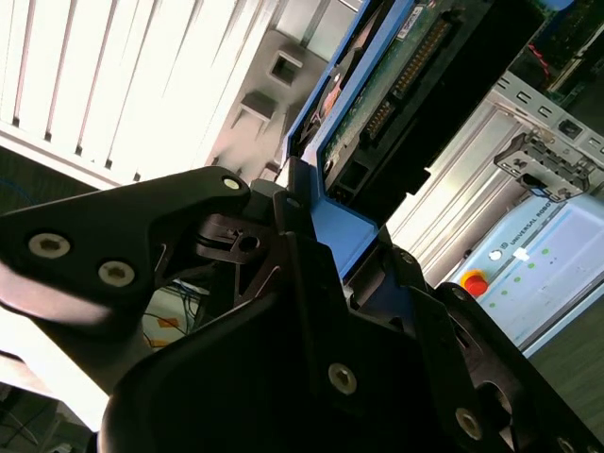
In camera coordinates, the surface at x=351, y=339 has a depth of 3.0 in.
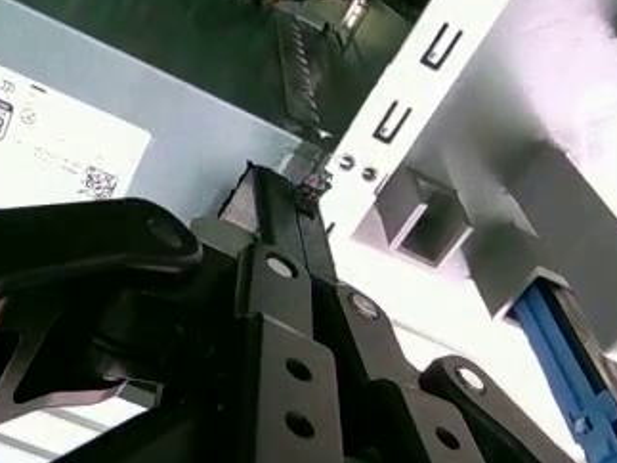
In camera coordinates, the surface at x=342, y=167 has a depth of 8.0 in.
